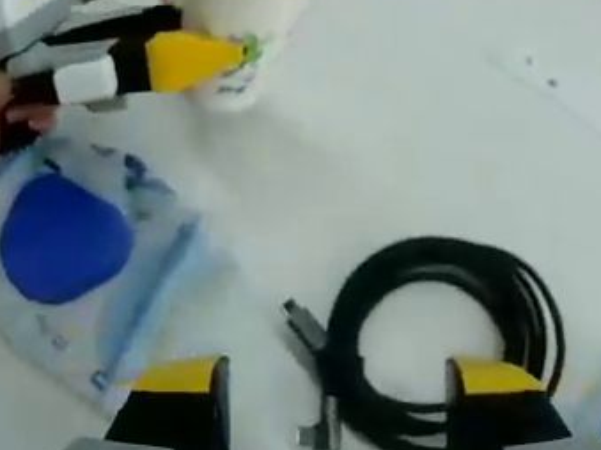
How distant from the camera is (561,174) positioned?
205mm

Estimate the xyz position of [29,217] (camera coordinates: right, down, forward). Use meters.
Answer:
(-0.170, -0.001, 0.190)

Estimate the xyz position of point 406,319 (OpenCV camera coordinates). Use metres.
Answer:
(0.048, 0.044, 0.163)

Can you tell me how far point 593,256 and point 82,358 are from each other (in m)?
0.274

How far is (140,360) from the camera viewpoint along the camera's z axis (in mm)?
136

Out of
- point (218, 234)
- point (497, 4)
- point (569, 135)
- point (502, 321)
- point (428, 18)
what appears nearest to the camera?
point (502, 321)

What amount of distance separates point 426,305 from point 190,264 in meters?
0.108

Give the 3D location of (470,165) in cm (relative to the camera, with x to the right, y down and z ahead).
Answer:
(10.4, -3.6, 21.2)

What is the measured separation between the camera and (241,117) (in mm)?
242

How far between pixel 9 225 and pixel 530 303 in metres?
0.299

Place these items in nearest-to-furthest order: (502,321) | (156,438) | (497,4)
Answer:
1. (156,438)
2. (502,321)
3. (497,4)

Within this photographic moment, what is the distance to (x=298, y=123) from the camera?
0.237 meters

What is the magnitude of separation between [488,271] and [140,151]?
21.8 centimetres

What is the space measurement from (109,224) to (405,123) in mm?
191

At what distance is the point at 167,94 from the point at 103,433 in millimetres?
230

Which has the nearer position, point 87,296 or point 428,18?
point 87,296

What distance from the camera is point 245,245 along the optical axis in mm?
189

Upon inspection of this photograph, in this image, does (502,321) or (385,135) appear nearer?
(502,321)

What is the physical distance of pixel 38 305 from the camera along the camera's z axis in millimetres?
162

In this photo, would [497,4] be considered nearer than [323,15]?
No

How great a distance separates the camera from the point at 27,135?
0.197m

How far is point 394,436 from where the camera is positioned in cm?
12.8

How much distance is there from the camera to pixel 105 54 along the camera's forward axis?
0.144m
